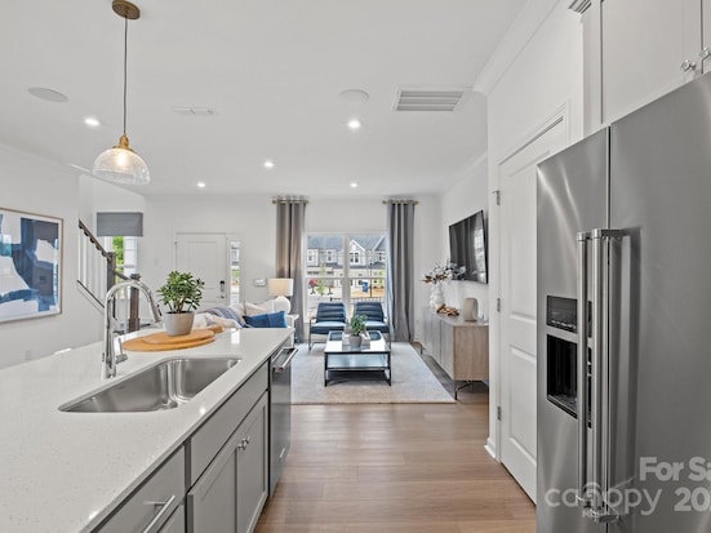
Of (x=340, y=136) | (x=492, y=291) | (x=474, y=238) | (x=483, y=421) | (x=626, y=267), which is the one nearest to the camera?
(x=626, y=267)

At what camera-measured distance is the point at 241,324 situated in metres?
4.87

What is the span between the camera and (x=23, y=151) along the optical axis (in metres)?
4.44

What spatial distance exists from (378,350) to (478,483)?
2081 mm

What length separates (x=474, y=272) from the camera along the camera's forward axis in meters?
4.79

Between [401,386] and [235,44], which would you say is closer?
[235,44]

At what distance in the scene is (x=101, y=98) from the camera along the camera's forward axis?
3.13 meters

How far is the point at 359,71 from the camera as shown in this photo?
270 cm

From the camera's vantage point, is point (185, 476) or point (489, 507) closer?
point (185, 476)

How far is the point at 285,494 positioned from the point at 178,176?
4.97 m

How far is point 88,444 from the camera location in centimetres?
92

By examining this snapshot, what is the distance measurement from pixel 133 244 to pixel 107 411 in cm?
694

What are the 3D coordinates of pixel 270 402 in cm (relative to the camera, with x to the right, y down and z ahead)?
(-46, 74, 204)

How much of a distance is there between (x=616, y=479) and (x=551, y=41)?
202 cm

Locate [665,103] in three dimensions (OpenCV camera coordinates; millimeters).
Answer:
(674, -354, 804)

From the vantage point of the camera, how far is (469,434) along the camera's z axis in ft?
9.89

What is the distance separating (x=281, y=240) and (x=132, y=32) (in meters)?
4.83

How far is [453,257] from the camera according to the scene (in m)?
5.73

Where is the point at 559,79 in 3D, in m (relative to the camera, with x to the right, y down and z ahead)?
(1.04, -0.95, 1.88)

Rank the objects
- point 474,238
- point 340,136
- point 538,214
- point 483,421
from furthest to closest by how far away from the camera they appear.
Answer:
1. point 474,238
2. point 340,136
3. point 483,421
4. point 538,214

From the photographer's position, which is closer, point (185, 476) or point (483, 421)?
point (185, 476)

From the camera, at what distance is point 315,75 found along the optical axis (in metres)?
2.75

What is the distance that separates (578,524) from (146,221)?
7.74m
